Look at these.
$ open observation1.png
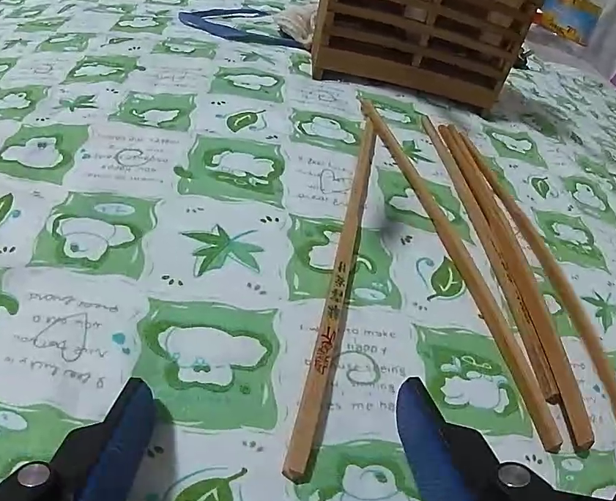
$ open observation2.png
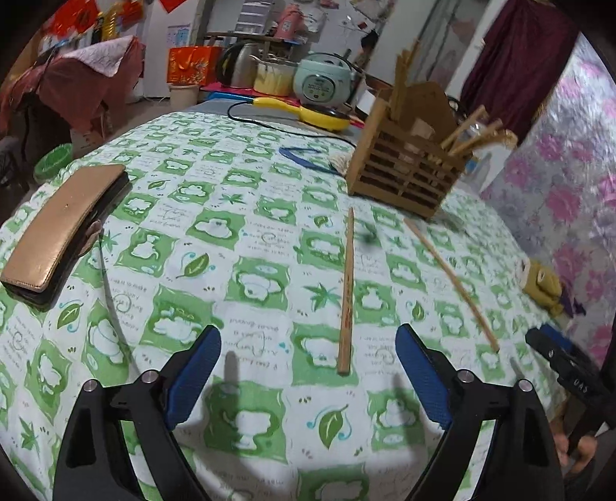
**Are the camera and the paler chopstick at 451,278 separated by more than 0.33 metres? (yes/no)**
no

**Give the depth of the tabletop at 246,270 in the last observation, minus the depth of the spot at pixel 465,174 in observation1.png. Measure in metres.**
-0.070 metres

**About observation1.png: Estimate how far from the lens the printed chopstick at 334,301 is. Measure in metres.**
0.154 metres

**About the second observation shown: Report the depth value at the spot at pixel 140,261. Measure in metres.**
0.144 metres

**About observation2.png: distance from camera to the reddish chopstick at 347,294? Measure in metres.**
0.182 metres

